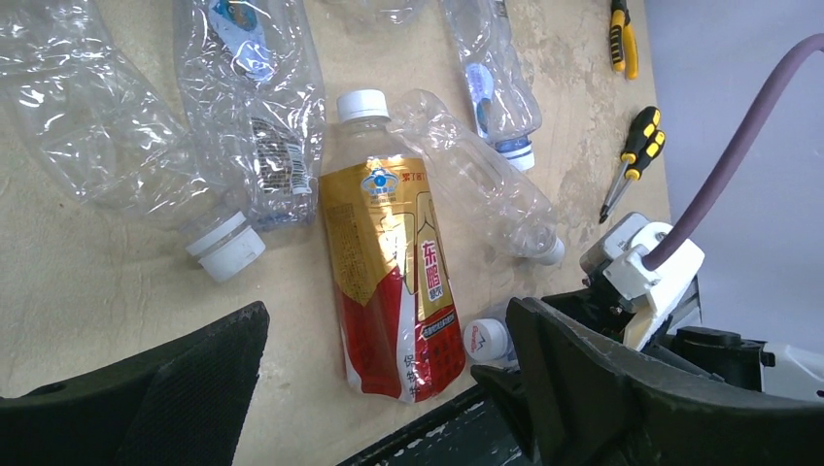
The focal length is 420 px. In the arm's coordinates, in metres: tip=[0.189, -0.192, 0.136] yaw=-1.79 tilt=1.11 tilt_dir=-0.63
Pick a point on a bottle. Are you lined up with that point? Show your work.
Bottle: at (395, 305)
Spot straight below the gripper: (266, 297)
Gap right in the picture ≈ 0.051 m
Gap up in the picture ≈ -0.004 m
Picture right, in the arm's axes = (cos(yaw), sin(yaw)) = (cos(-1.79), sin(-1.79)) = (-0.217, -0.976)
Picture up, in the arm's axes = (-sin(yaw), cos(yaw)) = (0.976, -0.217)
Move = gap right * picture right + gap up * picture up = 0.051 * (-0.217, -0.976) + (-0.004) * (0.976, -0.217) = (-0.015, -0.049) m
Goal = tip + move = (0.189, -0.192) + (-0.015, -0.049) = (0.174, -0.241) m
Distance to move = sqrt((-0.015)^2 + (-0.049)^2) = 0.051 m
Lined up (within 0.02 m)? 0.051 >= 0.02, so no
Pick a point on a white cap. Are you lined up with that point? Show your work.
White cap: at (361, 102)
Spot straight below the gripper: (266, 297)
Gap right in the picture ≈ 0.033 m
Gap up in the picture ≈ 0.114 m
Picture right, in the arm's axes = (cos(yaw), sin(yaw)) = (cos(-1.79), sin(-1.79)) = (-0.217, -0.976)
Picture up, in the arm's axes = (-sin(yaw), cos(yaw)) = (0.976, -0.217)
Move = gap right * picture right + gap up * picture up = 0.033 * (-0.217, -0.976) + 0.114 * (0.976, -0.217) = (0.104, -0.057) m
Goal = tip + move = (0.189, -0.192) + (0.104, -0.057) = (0.293, -0.249) m
Distance to move = sqrt(0.104^2 + (-0.057)^2) = 0.119 m
Lined up (within 0.02 m)? 0.119 >= 0.02, so no
